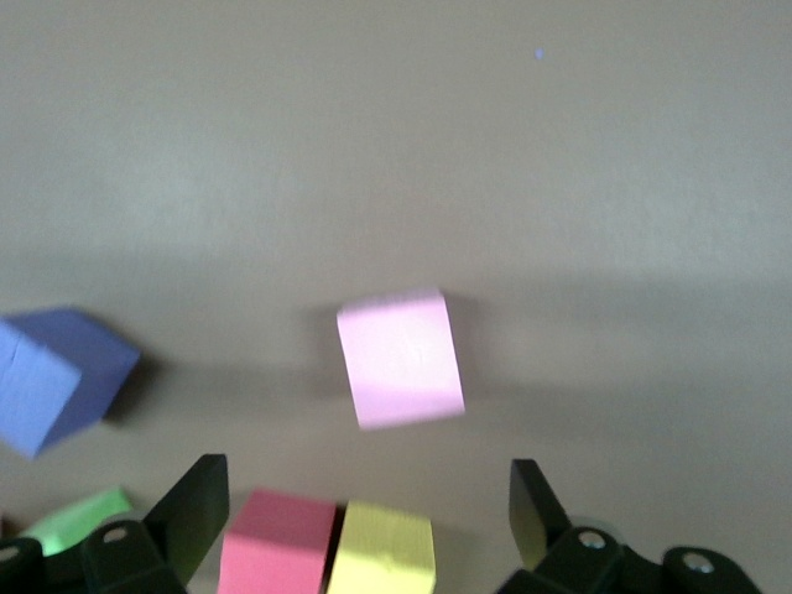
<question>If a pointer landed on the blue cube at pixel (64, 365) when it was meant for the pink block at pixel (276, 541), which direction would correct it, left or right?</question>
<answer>right</answer>
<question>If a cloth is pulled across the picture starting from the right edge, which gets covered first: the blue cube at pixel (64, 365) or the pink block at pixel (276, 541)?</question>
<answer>the pink block</answer>
